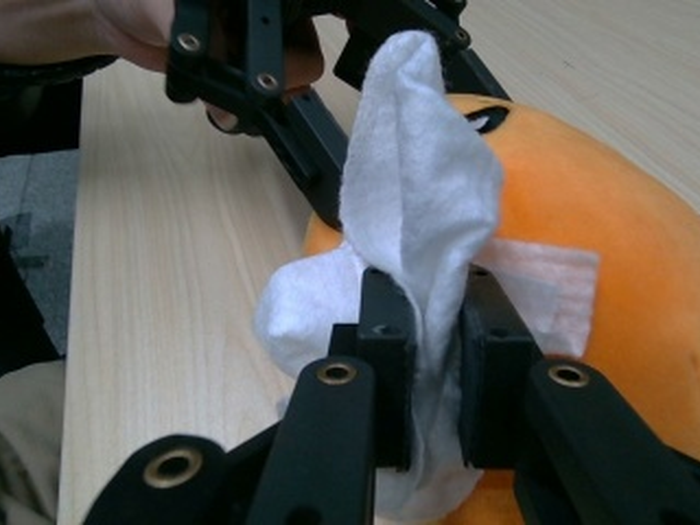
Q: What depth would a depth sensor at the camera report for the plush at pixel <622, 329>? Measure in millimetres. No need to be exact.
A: about 87 millimetres
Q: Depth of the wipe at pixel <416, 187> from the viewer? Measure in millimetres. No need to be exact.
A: about 79 millimetres
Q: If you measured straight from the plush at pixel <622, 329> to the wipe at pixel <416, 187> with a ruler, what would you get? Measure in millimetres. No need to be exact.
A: about 48 millimetres
